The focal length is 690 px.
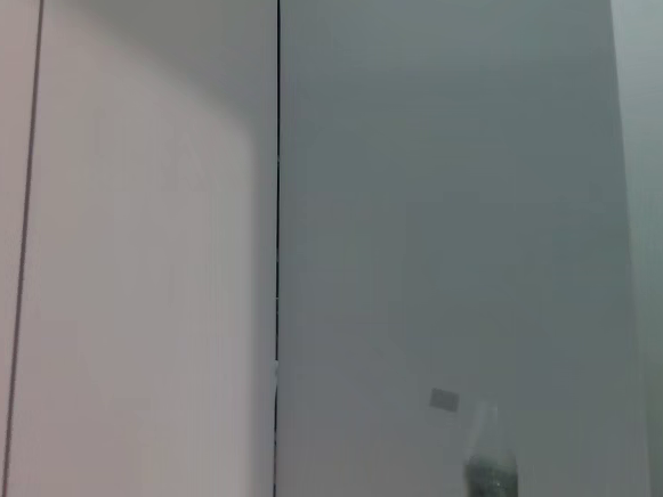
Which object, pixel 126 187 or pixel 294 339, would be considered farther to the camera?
pixel 294 339

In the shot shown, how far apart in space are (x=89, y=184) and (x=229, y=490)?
0.350m

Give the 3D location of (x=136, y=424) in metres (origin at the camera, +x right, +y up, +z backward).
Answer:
(-0.159, -0.144, -0.570)

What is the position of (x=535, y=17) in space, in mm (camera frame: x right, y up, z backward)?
(232, 263, -800)

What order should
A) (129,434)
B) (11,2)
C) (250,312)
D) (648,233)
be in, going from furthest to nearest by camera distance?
(648,233)
(250,312)
(129,434)
(11,2)

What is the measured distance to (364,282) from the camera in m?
0.811

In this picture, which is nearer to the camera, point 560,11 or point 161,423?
point 161,423

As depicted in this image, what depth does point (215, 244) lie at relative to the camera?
71.1 cm

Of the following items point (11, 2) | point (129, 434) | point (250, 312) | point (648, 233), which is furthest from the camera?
point (648, 233)

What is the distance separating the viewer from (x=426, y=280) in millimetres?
789

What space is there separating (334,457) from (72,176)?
0.442 meters

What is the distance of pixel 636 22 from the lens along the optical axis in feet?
7.399

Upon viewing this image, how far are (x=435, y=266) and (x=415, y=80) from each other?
226 mm

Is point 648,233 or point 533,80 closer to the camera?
point 533,80

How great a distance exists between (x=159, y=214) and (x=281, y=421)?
1.040 ft

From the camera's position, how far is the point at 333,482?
0.783 metres

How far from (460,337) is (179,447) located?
0.322 meters

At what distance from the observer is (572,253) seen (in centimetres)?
74.7

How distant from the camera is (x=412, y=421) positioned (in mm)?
768

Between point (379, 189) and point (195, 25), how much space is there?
27.5cm

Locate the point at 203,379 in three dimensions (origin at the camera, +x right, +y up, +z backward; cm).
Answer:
(-12.3, -12.6, -67.1)

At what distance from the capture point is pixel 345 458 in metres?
0.784

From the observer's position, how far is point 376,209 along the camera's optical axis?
0.822 metres
